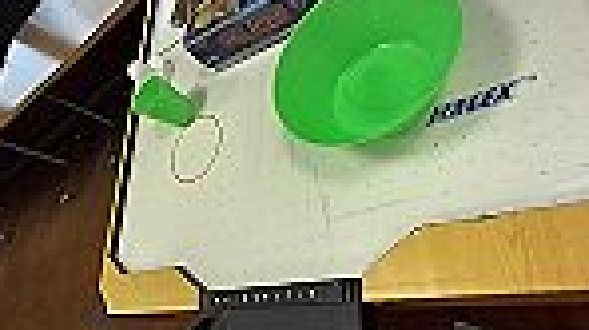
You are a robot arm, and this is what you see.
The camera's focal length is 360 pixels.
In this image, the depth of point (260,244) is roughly 44.8 cm.
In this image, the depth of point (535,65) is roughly 32.6 cm.
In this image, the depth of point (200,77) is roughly 65.2 cm.
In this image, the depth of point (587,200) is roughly 26.5 cm.
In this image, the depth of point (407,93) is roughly 39.6 cm.
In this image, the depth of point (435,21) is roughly 36.6 cm.
